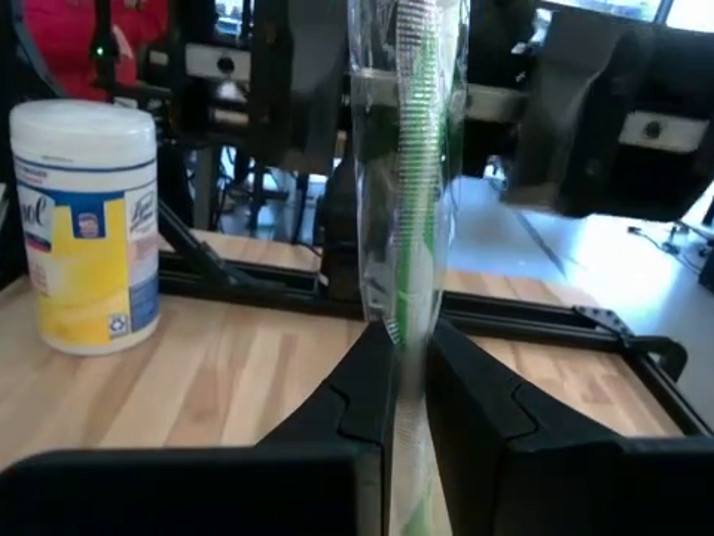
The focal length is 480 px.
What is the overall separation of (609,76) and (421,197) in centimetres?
7.8

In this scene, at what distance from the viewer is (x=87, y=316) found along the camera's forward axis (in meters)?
0.431

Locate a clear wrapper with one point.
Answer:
[409, 164]

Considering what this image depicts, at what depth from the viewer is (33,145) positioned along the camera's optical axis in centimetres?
36.9

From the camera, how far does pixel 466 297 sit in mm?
628

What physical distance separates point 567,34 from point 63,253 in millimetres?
406

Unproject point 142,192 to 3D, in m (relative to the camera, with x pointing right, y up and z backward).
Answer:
(-0.183, 0.064, -0.416)

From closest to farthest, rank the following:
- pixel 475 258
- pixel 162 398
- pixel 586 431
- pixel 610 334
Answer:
1. pixel 586 431
2. pixel 162 398
3. pixel 610 334
4. pixel 475 258

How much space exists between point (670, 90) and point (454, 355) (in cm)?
12.6

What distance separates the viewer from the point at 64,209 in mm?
385

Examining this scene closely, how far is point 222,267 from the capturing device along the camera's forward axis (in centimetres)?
56.3

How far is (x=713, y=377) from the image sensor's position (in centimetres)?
208.7

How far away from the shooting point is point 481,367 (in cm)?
8.0

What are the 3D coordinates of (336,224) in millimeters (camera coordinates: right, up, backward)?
(-21, 48, -530)

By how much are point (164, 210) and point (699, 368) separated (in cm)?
244.2

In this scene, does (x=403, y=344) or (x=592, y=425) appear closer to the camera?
(x=592, y=425)

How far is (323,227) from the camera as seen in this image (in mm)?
540

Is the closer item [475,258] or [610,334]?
[610,334]

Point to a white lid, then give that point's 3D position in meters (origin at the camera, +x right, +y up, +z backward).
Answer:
[84, 130], at (-0.210, 0.106, -0.375)
